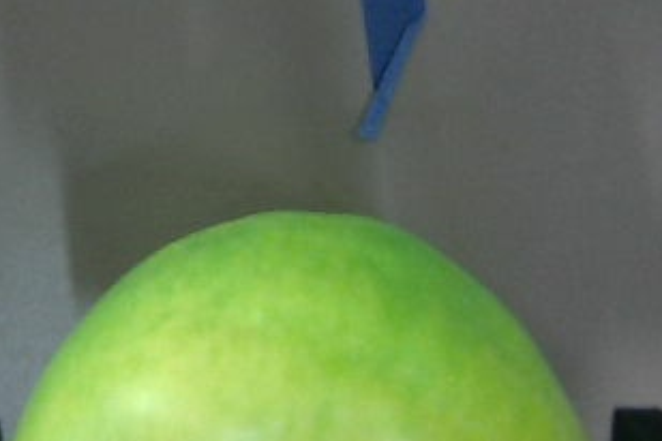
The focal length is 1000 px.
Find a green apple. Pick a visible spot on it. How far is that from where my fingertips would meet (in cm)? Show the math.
Where the fingertips would meet: at (300, 437), depth ≈ 16.0 cm
Green apple: at (296, 405), depth ≈ 12.3 cm
Ahead = object depth - fingertip depth = 12.3 - 16.0 = -3.7 cm
Right of the fingertips ≈ -0.3 cm
Down from the fingertips ≈ -1.7 cm
Total distance = √(ahead² + right² + down²) = √((-3.7)² + (-0.3)² + (-1.7)²) = 4.1 cm
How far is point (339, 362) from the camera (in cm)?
12.7
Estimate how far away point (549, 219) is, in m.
0.162
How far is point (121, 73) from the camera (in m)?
0.161
